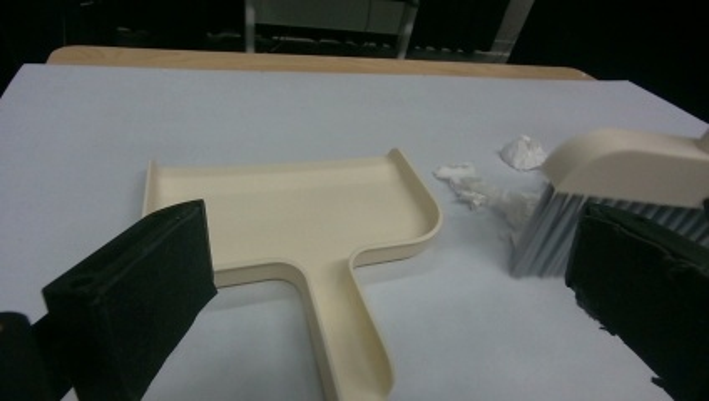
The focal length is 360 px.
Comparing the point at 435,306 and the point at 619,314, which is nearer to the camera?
the point at 619,314

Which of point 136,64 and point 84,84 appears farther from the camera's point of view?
point 136,64

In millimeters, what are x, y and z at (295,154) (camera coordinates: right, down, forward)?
(-46, -36, 282)

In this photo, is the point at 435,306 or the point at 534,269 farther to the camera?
the point at 534,269

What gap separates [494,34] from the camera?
2.51 m

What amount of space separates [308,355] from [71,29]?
1458 mm

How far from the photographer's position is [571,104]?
0.47m

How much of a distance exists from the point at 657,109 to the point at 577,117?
185 mm

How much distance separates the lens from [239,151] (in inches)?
10.78

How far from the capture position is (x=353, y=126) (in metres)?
0.33

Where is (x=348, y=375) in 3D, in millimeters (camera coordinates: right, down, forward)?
(-3, 79, 164)

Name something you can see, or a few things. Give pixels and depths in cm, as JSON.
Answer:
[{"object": "bristles", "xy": [542, 228], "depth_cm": 20.8}]

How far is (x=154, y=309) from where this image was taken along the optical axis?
0.07 metres

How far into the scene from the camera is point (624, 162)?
17.7cm

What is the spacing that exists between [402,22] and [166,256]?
1.95 meters

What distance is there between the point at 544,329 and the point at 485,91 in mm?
332

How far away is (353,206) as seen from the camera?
0.25 m

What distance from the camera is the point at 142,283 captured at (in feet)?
0.21
